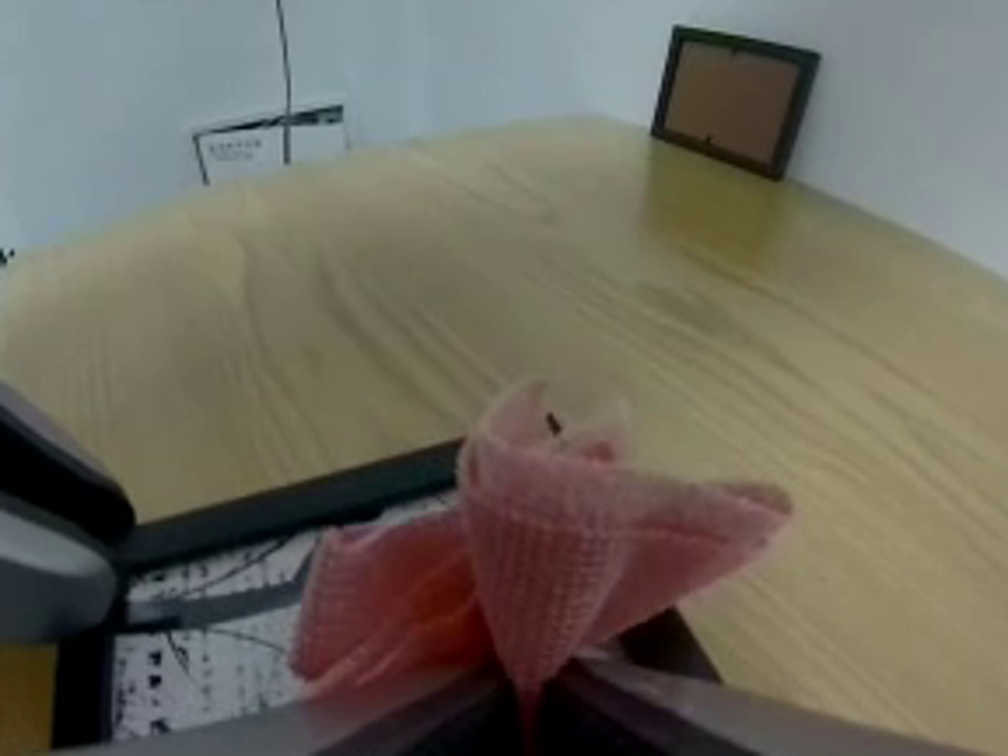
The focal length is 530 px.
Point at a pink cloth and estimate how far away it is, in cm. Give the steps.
Location: (561, 547)
Opposite edges: (459, 462), (584, 648)
Apparent span = √((584 − 459)² + (648 − 462)²) = 224 px
True span ≈ 4.4 cm
Depth = focal length × true span / apparent span = 530 × 4.4 / 224 = 10.4 cm
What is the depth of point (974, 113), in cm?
27.1
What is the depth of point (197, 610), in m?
0.12
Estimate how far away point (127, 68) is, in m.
0.66
